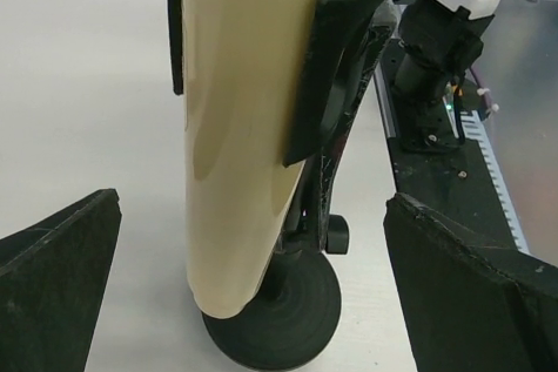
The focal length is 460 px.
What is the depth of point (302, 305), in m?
0.375
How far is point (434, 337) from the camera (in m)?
0.108
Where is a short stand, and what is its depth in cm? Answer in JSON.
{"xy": [288, 324], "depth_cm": 36.7}
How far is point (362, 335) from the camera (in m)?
0.408
